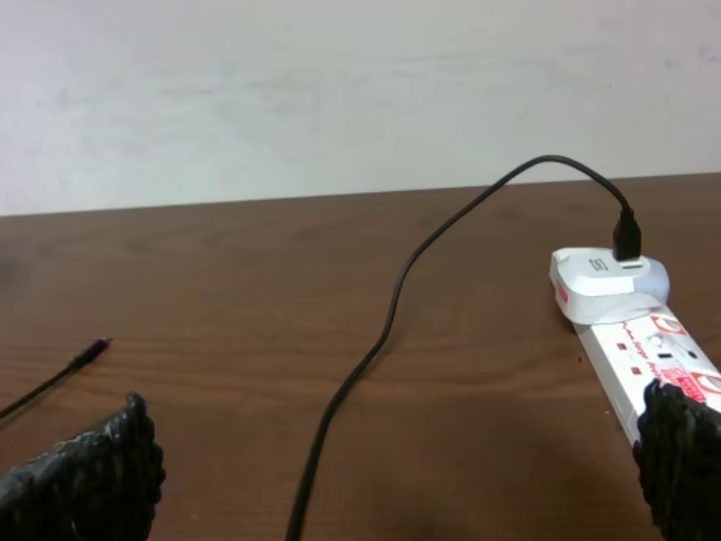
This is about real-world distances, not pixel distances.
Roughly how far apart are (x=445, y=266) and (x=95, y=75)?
454mm

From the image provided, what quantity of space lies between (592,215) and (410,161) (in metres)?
0.21

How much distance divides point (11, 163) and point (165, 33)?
11.02 inches

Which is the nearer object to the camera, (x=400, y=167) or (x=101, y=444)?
(x=101, y=444)

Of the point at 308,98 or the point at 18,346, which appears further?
the point at 308,98

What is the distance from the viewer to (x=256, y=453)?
297 millimetres

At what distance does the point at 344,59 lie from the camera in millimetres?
530

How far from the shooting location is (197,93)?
0.57 m

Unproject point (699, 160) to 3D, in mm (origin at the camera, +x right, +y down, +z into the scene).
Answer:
(397, -129, 544)

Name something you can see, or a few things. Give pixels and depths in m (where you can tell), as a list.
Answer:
- narrow white power strip (655, 353): 0.291 m
- thin black charger cable (400, 286)

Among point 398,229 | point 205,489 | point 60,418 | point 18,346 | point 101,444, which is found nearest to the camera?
point 101,444

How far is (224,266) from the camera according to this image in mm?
495

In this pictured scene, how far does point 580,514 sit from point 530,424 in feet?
0.20

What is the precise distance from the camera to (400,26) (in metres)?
0.51

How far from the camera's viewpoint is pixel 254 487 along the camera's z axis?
277 millimetres

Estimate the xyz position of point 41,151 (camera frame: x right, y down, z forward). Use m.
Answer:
(-0.396, -0.149, 0.624)

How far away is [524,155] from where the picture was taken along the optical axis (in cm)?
56.2

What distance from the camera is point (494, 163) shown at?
22.42 inches
